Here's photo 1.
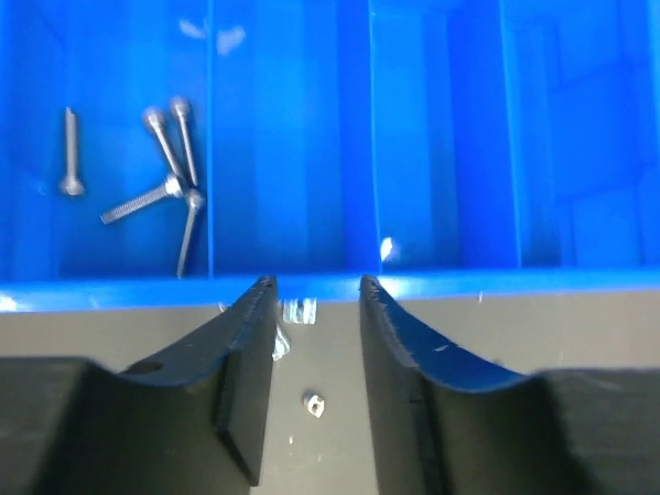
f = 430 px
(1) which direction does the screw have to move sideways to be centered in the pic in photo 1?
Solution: right
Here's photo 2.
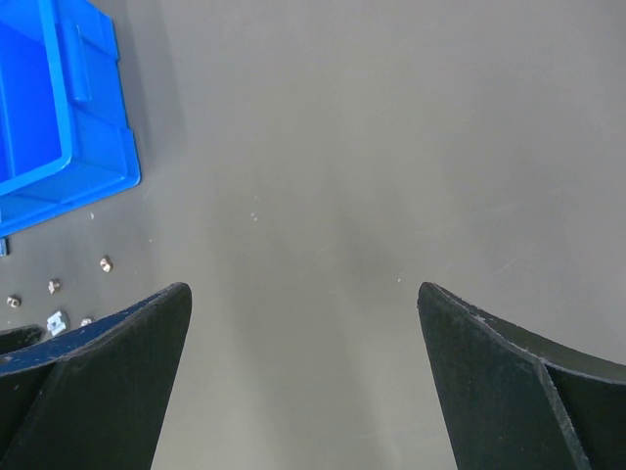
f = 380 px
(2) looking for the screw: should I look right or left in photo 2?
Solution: left
